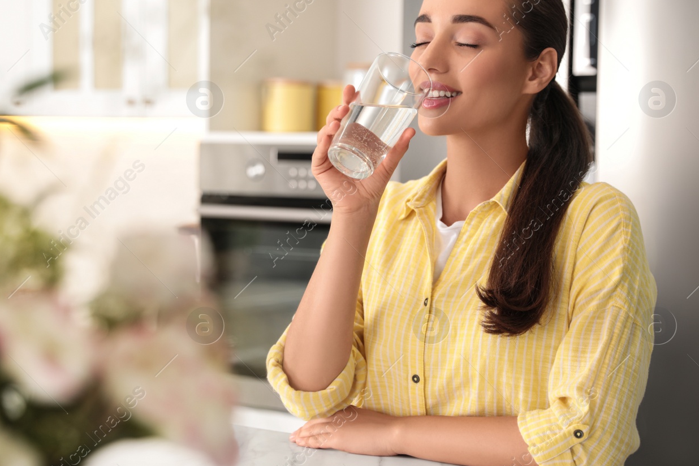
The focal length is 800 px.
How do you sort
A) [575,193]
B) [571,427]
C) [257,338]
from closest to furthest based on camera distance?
[571,427] < [575,193] < [257,338]

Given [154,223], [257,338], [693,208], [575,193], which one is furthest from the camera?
[257,338]

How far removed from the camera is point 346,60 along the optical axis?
2.74 meters

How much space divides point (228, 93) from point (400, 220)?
137 centimetres

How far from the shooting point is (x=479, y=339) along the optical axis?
110 centimetres

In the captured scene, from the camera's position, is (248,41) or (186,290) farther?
(248,41)

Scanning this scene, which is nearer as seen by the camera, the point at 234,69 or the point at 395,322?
the point at 395,322

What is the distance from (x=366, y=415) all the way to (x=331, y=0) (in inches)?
76.4

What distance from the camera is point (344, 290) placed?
1.11m

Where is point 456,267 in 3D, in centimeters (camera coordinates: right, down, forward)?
(15, 5, 116)

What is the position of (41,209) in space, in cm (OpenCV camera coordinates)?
(-9, -1, 23)

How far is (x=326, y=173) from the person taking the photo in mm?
1077

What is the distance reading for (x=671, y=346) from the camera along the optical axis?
5.89 ft

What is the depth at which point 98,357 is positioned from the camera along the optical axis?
0.23m

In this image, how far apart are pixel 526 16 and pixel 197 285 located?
104 cm

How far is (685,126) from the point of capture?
5.82 feet

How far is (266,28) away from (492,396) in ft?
5.83

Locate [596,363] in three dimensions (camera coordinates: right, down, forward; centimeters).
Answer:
(30, 16, 99)

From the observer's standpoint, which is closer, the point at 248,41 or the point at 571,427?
the point at 571,427

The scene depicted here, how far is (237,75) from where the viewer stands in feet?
8.26

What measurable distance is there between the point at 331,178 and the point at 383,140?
14 cm

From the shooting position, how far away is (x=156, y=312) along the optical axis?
0.23 meters

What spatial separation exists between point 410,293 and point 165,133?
1.59 meters
